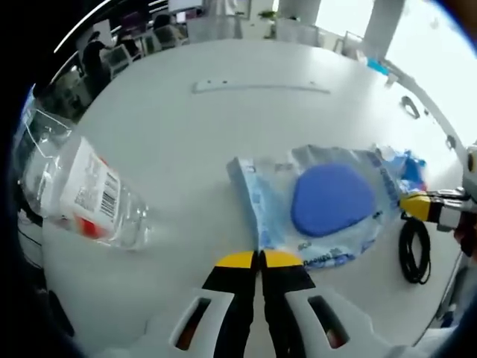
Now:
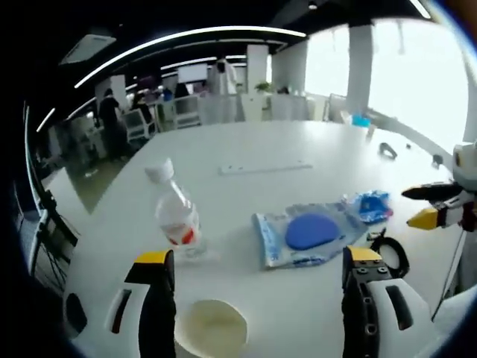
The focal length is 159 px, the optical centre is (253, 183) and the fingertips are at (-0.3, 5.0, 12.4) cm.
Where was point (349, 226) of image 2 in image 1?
[387, 196]
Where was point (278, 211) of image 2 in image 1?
[280, 155]
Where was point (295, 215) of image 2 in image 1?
[309, 164]
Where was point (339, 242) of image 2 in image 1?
[373, 222]
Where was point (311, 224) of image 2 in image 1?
[334, 183]
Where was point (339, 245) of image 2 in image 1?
[373, 230]
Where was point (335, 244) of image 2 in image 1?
[368, 226]
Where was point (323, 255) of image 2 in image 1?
[352, 247]
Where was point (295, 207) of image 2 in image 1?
[309, 149]
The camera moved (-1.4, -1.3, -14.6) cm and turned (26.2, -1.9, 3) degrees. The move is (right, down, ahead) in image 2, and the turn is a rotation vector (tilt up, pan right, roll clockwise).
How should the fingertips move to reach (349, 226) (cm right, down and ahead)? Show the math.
Match in image 1: (387, 196)
Lens distortion: too large to triangulate
Estimated depth ≈ 27.2 cm
Right of the camera ≈ 19.7 cm
Down from the camera ≈ 8.8 cm
Offset = (right, down, depth) - fingertips = (19.7, 8.8, 27.2) - (-0.3, 5.0, 12.4) = (20.0, 3.8, 14.8) cm
Is that point where the fingertips would close? no
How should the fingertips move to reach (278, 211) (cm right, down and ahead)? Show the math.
Match in image 1: (280, 155)
Lens distortion: too large to triangulate
Estimated depth ≈ 33.3 cm
Right of the camera ≈ 5.3 cm
Down from the camera ≈ 6.0 cm
Offset = (right, down, depth) - fingertips = (5.3, 6.0, 33.3) - (-0.3, 5.0, 12.4) = (5.6, 1.0, 20.9) cm
Is that point where the fingertips would close? no
